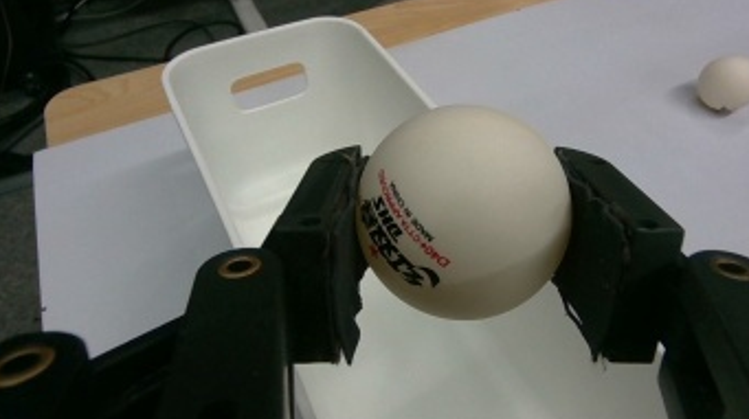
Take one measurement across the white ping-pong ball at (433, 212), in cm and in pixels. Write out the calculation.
Real size: about 3.9 cm
Endpoints: (359, 212), (569, 212)
Apparent size = 569 - 359 = 210 px
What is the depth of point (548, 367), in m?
0.21
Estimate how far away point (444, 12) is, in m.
0.48
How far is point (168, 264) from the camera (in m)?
0.26
